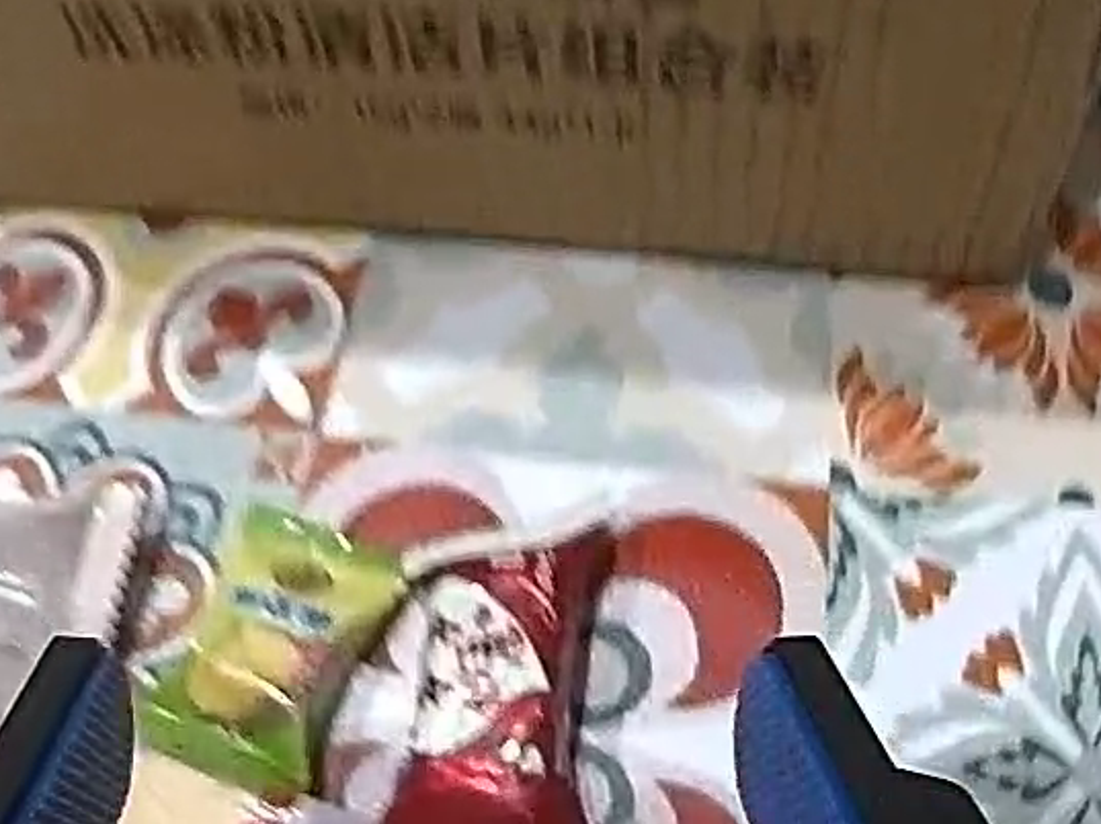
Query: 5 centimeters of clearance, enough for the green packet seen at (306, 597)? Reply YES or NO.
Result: YES
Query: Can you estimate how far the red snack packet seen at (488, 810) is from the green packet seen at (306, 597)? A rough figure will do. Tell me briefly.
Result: Just about 5 centimeters.
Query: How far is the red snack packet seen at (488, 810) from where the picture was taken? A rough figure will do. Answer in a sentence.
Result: It's 17 centimeters away.
